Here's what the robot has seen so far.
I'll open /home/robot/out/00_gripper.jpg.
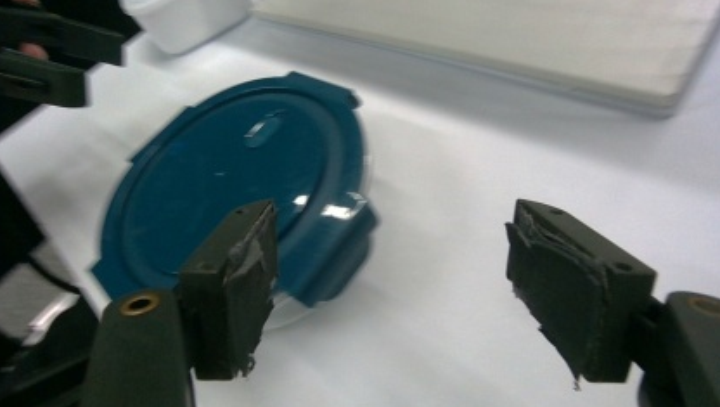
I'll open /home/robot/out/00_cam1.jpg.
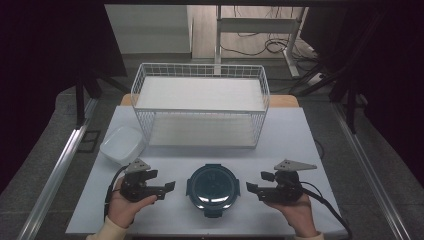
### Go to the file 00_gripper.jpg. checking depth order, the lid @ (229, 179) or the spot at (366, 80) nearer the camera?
lid @ (229, 179)

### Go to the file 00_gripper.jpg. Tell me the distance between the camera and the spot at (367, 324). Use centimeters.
20.2

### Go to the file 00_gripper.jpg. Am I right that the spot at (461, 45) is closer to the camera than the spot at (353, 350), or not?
No.

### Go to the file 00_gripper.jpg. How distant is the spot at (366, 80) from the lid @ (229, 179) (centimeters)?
16.6

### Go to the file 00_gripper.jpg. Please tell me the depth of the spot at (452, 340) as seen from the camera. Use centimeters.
18.6

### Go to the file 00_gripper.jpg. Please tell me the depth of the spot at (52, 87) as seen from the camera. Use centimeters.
21.5

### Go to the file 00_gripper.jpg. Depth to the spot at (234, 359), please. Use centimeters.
7.4

